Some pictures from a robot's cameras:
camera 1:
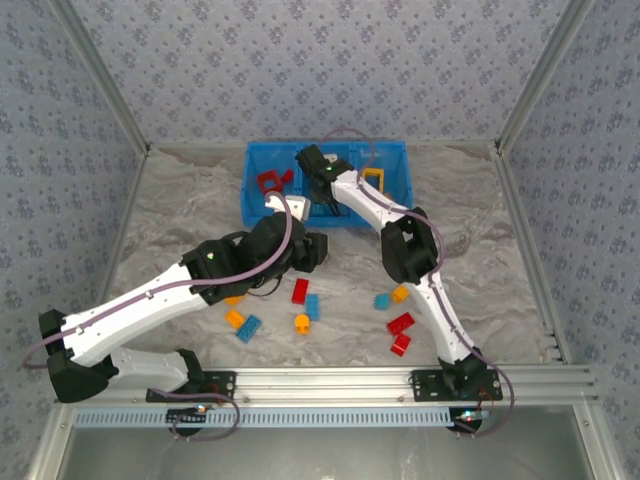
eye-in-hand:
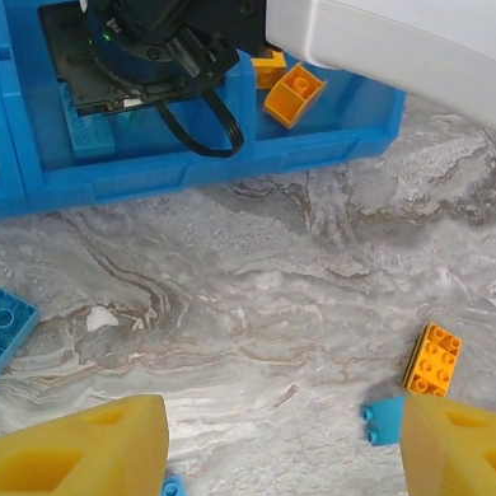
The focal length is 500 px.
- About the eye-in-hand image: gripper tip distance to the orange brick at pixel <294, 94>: 387 mm
